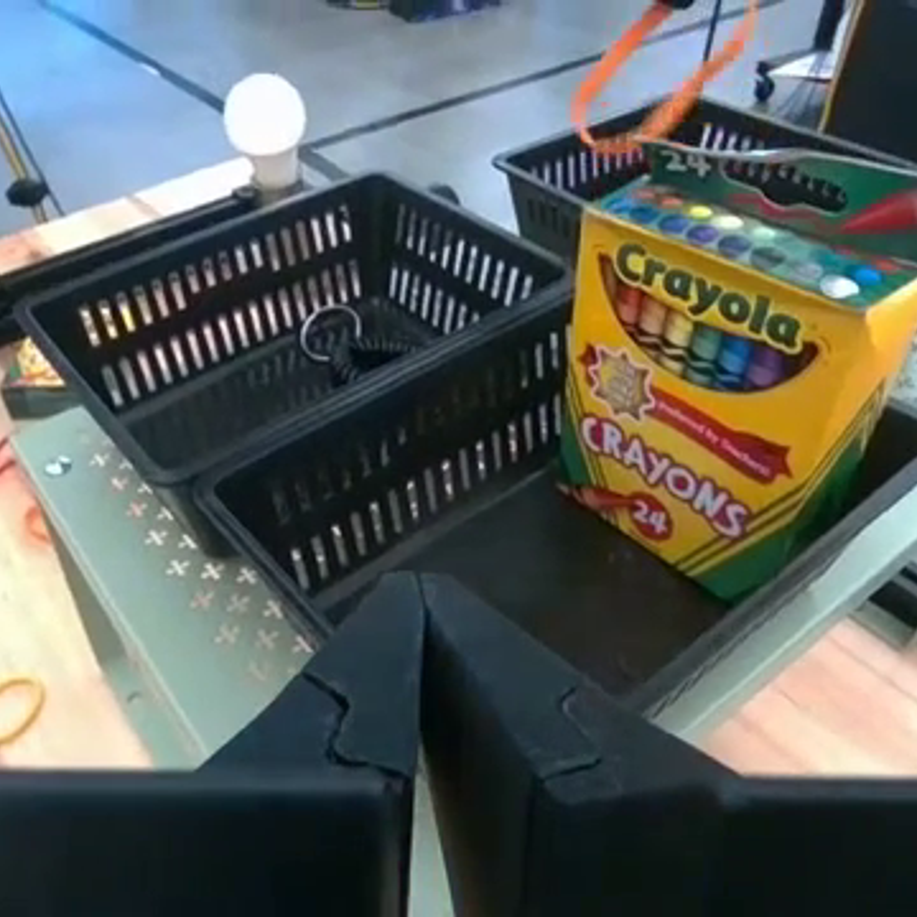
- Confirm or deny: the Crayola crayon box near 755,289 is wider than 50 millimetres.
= yes
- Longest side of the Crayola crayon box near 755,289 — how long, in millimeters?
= 108
